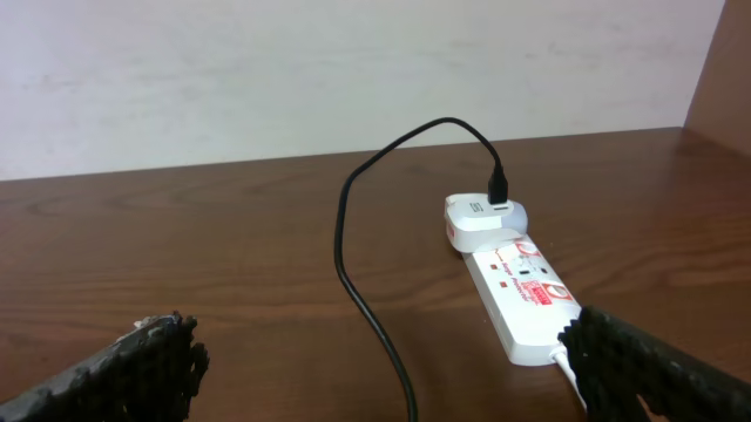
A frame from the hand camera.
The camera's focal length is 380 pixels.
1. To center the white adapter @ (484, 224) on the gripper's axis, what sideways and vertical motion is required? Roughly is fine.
Right 0.10 metres, down 0.08 metres
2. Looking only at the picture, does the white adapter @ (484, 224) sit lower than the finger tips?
No
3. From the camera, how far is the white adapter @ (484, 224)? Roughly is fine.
About 0.34 metres
